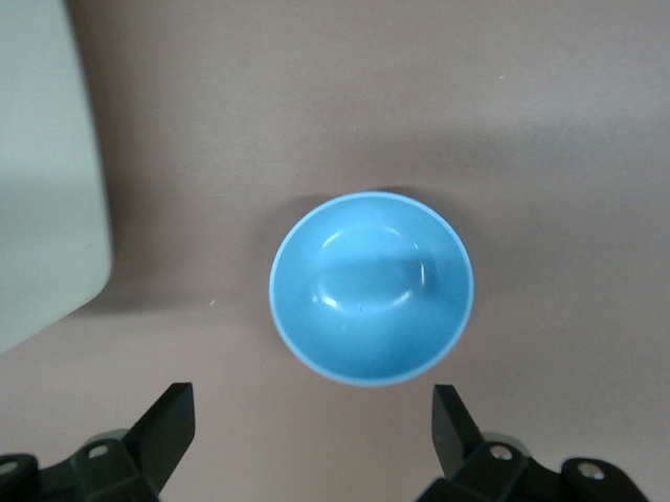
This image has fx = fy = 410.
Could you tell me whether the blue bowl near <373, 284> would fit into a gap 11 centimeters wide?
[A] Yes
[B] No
B
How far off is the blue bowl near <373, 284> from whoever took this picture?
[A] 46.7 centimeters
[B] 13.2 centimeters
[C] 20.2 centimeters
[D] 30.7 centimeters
D
